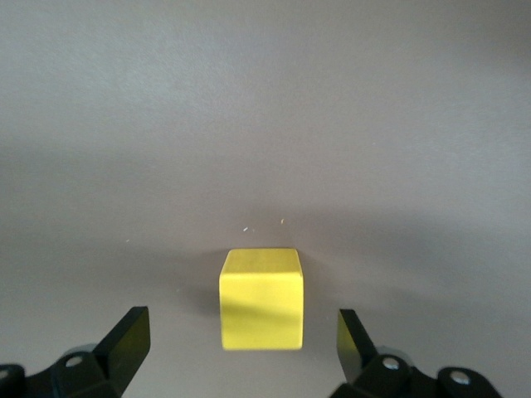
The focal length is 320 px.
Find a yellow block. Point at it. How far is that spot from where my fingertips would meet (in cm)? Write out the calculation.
Where the fingertips would meet: at (246, 317), depth ≈ 16.4 cm
Yellow block: at (260, 279), depth ≈ 18.1 cm
Ahead = object depth - fingertip depth = 18.1 - 16.4 = 1.7 cm
Right of the fingertips ≈ 0.7 cm
Down from the fingertips ≈ -1.5 cm
Straight-line distance = sqrt(ahead^2 + right^2 + down^2) = sqrt(1.7^2 + 0.7^2 + (-1.5)^2) = 2.4 cm
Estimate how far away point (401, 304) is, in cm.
23.4
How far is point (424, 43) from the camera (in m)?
0.206
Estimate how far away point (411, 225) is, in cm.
22.5
